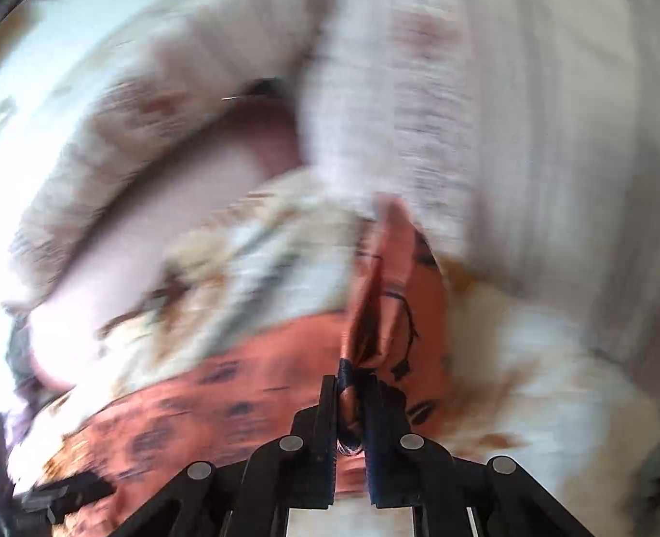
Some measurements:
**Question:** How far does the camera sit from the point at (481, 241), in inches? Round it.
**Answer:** approximately 8 inches

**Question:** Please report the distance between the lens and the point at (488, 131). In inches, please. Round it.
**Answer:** approximately 6 inches

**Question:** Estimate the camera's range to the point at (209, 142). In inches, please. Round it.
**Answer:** approximately 18 inches

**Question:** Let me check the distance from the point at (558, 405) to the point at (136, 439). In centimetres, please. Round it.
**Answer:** approximately 39 centimetres

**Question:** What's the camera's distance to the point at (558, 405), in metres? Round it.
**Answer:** approximately 0.12 metres

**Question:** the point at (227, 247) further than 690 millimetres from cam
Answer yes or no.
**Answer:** no

